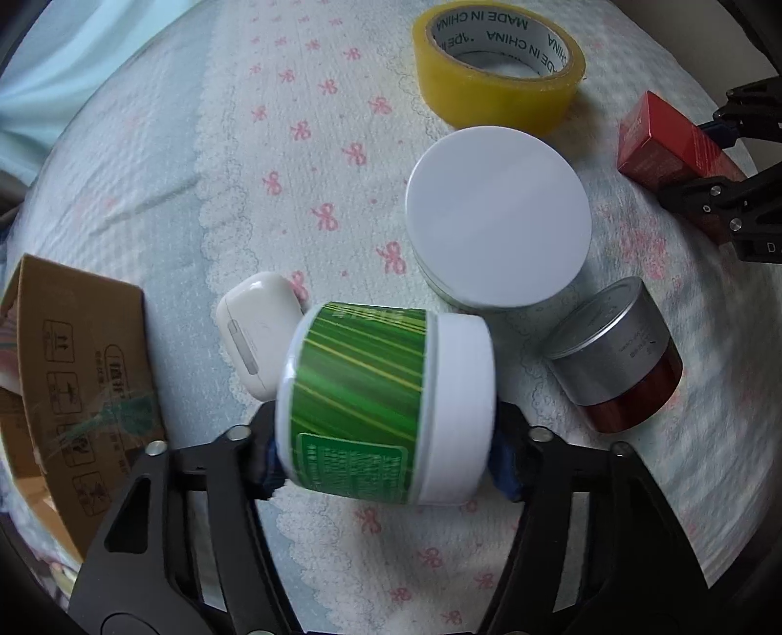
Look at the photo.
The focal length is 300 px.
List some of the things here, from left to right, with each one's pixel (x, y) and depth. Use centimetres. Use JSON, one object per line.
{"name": "white earbud case", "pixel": [258, 319], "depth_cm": 12.4}
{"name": "white round jar", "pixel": [497, 219], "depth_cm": 8.8}

